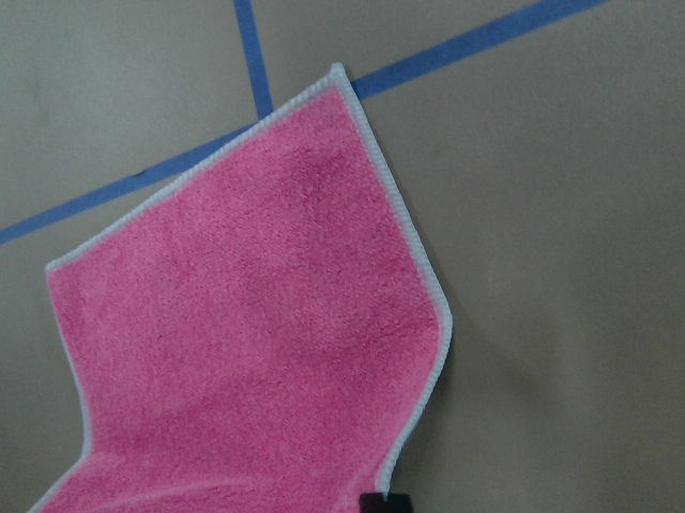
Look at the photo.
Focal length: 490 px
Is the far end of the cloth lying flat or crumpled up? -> The far end of the cloth is lying flat.
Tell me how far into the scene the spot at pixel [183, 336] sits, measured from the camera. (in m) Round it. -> 0.28 meters
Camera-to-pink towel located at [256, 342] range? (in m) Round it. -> 0.25 meters
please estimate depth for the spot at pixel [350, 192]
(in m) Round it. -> 0.23 meters
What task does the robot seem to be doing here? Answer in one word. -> Folding
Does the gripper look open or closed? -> It's hard to tell, because only a small dark tip that may be part of the gripper shows at the bottom edge.
